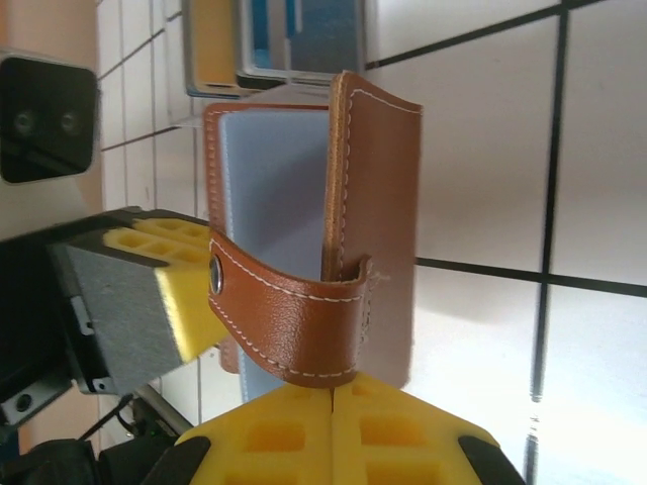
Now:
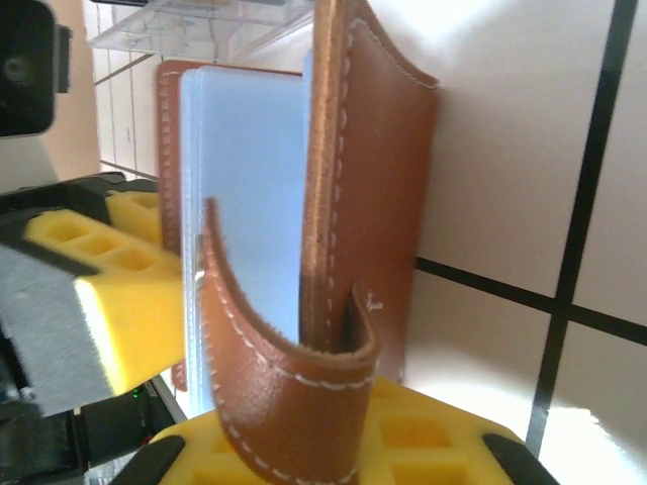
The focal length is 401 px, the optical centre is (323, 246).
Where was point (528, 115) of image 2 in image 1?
[511, 165]
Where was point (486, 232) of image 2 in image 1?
[492, 238]
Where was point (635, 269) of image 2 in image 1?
[582, 246]
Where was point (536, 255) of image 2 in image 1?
[525, 247]
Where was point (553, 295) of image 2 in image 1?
[538, 270]
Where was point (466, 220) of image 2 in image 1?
[478, 232]
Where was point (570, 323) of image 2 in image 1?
[554, 286]
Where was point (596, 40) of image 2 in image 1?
[544, 125]
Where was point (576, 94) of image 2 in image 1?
[537, 153]
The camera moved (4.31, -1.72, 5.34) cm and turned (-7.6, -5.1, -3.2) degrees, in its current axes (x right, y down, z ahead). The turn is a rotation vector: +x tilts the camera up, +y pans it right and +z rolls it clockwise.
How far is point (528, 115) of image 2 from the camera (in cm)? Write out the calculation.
Match in image 1: (511, 165)
Lens distortion: small
Without the rotation = (511, 165) rotated by (7.6, 5.1, 3.2) degrees = (571, 115)
Parallax in x = 571 - 528 = 43 px
Pixels from centre = 571 - 323 = 248 px
Depth = (focal length * move right - pixels from centre * move ahead) / parallax = (401 * 4.31 - 248 * 5.34) / 43 = (1728.31 - 1324.32) / 43 = 403.99 / 43 = 9.4 cm
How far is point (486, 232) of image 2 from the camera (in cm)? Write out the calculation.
Match in image 1: (492, 238)
Lens distortion: small
Without the rotation = (492, 238) rotated by (7.6, 5.1, 3.2) degrees = (540, 194)
Parallax in x = 540 - 486 = 54 px
Pixels from centre = 540 - 323 = 217 px
Depth = (focal length * move right - pixels from centre * move ahead) / parallax = (401 * 4.31 - 217 * 5.34) / 54 = (1728.31 - 1158.78) / 54 = 569.53 / 54 = 10.5 cm
